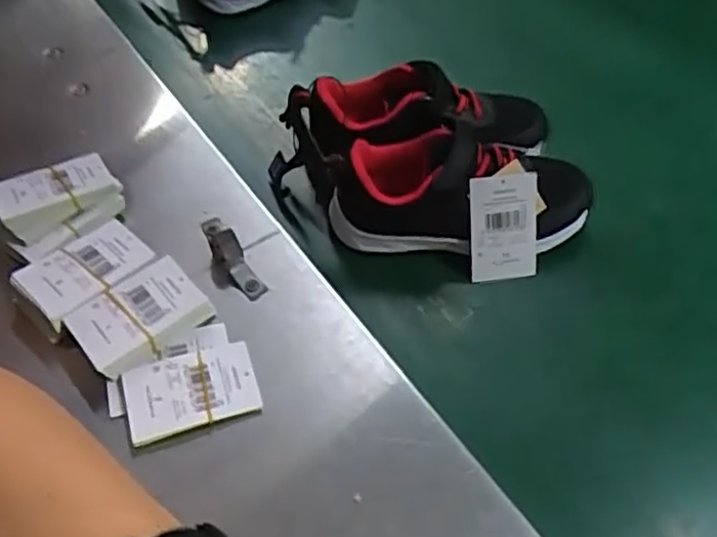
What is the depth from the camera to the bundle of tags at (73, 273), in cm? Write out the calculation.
Edge pixels: (27, 314), (127, 228)
Actual size parallel to the image plane ~ 8.9 cm
Size in pixels = sqrt((127 - 27)**2 + (314 - 228)**2) = 132 px
Focal length ~ 710 px
Depth = focal length * actual size / size in pixels = 710 * 8.9 / 132 = 47.9 cm
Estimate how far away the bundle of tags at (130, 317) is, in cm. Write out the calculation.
Edge pixels: (84, 352), (195, 284)
Actual size parallel to the image plane ~ 8.4 cm
Size in pixels = sqrt((195 - 84)**2 + (352 - 284)**2) = 130 px
Depth = focal length * actual size / size in pixels = 710 * 8.4 / 130 = 45.9 cm
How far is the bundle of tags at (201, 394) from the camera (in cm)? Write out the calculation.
Edge pixels: (125, 409), (254, 371)
Actual size parallel to the image plane ~ 8.2 cm
Size in pixels = sqrt((254 - 125)**2 + (409 - 371)**2) = 134 px
Depth = focal length * actual size / size in pixels = 710 * 8.2 / 134 = 43.4 cm
